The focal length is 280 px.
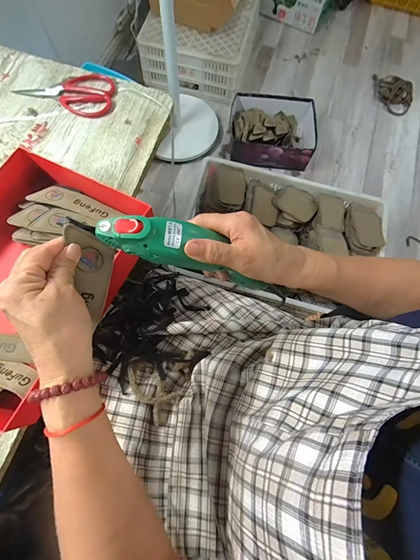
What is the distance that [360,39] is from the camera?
145.8 cm

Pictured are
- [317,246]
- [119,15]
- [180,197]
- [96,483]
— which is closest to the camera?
[96,483]

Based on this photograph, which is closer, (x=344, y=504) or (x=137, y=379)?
(x=344, y=504)

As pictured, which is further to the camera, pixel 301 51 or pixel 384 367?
pixel 301 51

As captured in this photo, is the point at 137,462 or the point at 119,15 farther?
the point at 119,15

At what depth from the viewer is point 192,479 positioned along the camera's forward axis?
0.367 meters

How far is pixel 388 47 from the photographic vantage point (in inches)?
55.50

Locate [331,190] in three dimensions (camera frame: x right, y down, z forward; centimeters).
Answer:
(39.5, -29.1, 91.3)

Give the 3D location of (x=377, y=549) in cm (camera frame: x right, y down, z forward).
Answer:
(9.0, 14.4, 15.1)

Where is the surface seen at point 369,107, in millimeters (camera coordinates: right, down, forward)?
(734, -794, 1297)

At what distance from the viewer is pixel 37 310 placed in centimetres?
21.0

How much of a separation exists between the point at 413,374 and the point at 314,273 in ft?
0.402

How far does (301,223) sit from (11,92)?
79.0 centimetres

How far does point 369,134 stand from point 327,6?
828mm

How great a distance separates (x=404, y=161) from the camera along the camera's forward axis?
1.188 metres

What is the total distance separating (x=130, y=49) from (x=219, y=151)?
2.444ft

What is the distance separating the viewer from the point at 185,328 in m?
0.431

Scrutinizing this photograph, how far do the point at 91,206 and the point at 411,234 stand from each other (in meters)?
1.151

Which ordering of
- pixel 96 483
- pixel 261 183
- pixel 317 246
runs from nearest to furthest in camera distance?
pixel 96 483, pixel 317 246, pixel 261 183

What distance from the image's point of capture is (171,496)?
0.360 m

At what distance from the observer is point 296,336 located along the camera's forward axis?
0.314 metres

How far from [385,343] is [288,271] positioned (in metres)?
0.105

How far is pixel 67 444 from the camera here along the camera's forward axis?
0.211m
